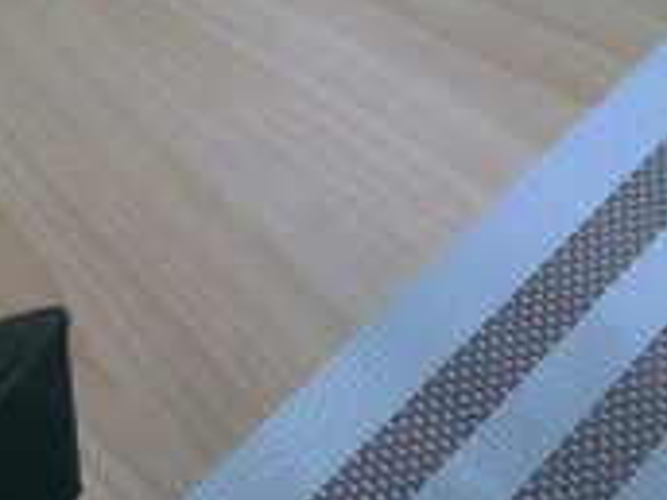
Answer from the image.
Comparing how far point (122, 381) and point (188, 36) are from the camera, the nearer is point (122, 381).
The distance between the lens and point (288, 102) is 174 mm.
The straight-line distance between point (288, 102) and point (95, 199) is 44 mm.
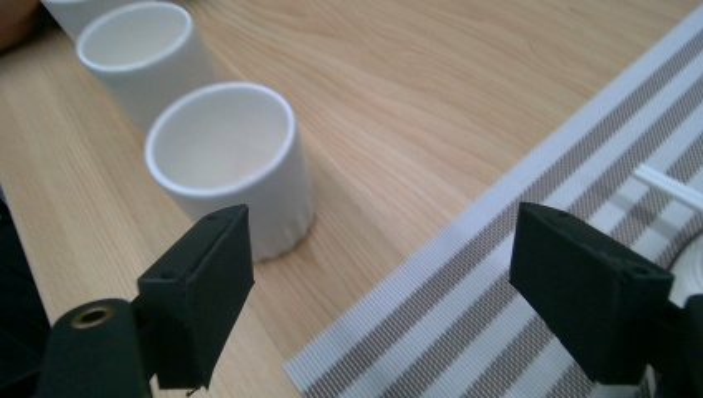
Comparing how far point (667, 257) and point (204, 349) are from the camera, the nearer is point (204, 349).
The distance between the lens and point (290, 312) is 177 mm.
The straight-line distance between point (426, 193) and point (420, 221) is 19 mm.
